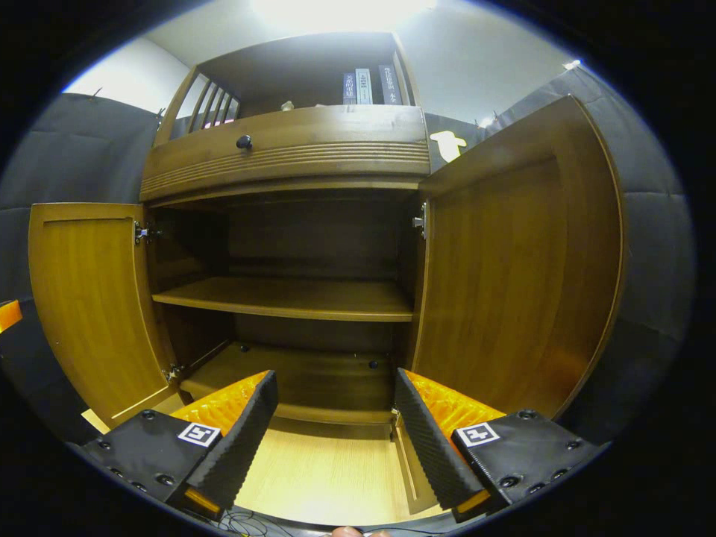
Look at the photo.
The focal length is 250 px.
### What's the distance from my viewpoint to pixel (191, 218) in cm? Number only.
48.7

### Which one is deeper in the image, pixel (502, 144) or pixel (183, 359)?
pixel (183, 359)

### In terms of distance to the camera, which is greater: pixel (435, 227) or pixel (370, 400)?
pixel (370, 400)

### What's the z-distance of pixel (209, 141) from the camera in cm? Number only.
30.2

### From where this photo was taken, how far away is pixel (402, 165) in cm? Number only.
30.7

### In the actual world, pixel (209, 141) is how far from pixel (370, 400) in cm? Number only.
70.7

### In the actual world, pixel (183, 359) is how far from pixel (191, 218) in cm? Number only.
41.1

